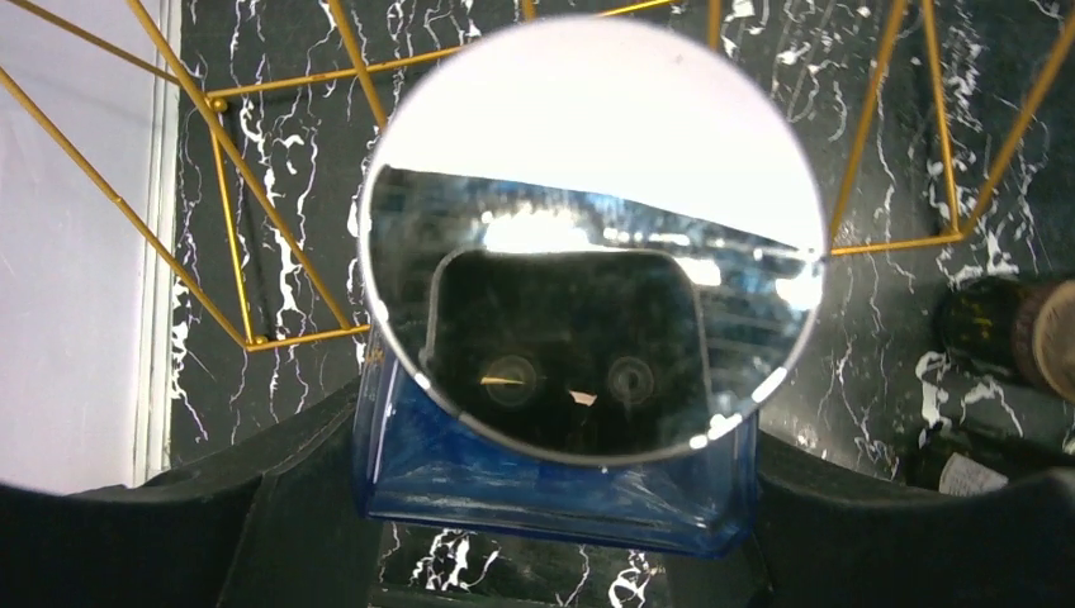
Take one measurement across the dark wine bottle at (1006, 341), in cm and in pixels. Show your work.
Real size ≈ 6.1 cm
Endpoints: (1004, 380), (1010, 278)
Size in pixels = sqrt((1010 - 1004)^2 + (380 - 278)^2) = 102 px
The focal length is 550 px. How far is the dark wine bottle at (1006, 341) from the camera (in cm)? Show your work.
Depth = focal length * real size / size in pixels = 550 * 6.1 / 102 = 32.9 cm
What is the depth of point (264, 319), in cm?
42.7
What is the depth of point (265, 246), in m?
0.424
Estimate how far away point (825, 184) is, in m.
0.377
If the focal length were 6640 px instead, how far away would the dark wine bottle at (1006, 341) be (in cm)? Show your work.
Depth = focal length * real size / size in pixels = 6640 * 6.1 / 102 = 397.1 cm
